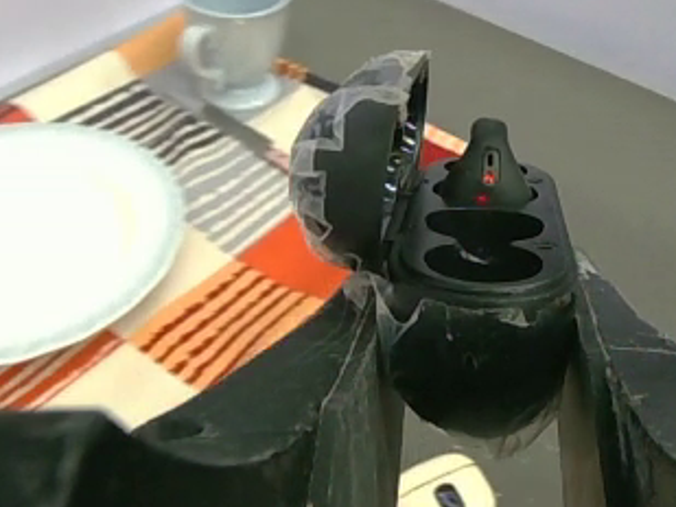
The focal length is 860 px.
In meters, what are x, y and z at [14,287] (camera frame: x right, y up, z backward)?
(-0.190, -0.018, -0.550)

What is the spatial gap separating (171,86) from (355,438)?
671mm

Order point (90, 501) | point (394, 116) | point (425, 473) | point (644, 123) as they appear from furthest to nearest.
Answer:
point (644, 123) → point (425, 473) → point (394, 116) → point (90, 501)

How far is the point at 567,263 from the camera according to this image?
0.11m

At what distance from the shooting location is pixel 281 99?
0.72 metres

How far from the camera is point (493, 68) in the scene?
0.78 metres

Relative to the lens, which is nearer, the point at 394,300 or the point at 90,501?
the point at 90,501

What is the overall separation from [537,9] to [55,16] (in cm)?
46.5

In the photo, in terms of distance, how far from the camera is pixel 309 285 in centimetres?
57.6

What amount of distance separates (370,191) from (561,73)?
730 millimetres

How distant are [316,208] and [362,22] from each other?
75.6 cm

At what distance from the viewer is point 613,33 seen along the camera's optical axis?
32.58 inches

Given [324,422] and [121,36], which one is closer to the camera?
[324,422]

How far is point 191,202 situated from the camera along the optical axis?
630mm

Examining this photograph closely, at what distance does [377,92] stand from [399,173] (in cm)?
1.3

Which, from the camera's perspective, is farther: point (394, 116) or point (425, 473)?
point (425, 473)

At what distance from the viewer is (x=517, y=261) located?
116 millimetres

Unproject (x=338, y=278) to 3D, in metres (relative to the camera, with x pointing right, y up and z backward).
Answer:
(0.002, -0.016, -0.581)

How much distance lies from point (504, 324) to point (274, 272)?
485 millimetres

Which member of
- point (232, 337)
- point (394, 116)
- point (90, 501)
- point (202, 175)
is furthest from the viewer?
point (202, 175)

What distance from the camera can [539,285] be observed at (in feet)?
0.35

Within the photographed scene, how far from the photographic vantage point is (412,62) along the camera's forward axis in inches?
4.48

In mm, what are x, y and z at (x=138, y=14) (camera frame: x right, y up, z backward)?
(-187, 228, -826)
